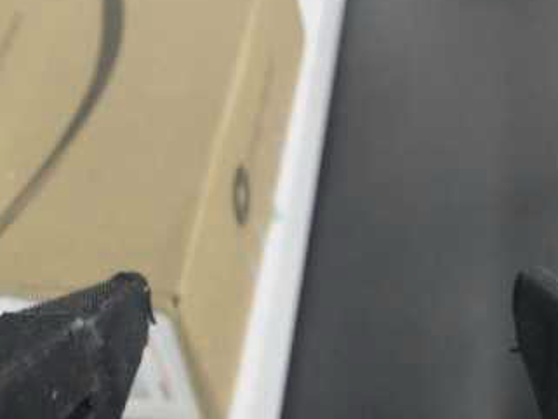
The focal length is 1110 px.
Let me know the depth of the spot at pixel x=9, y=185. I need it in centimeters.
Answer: The spot at pixel x=9, y=185 has a depth from the camera of 38.8 cm.
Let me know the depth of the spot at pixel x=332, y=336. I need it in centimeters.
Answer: The spot at pixel x=332, y=336 has a depth from the camera of 49.9 cm.
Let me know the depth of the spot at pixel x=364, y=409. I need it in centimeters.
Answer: The spot at pixel x=364, y=409 has a depth from the camera of 47.1 cm.
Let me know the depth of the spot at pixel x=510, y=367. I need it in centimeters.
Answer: The spot at pixel x=510, y=367 has a depth from the camera of 47.5 cm.
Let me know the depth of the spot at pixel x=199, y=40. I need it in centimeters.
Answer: The spot at pixel x=199, y=40 has a depth from the camera of 43.0 cm.
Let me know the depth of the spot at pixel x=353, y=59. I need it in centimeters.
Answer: The spot at pixel x=353, y=59 has a depth from the camera of 62.1 cm.
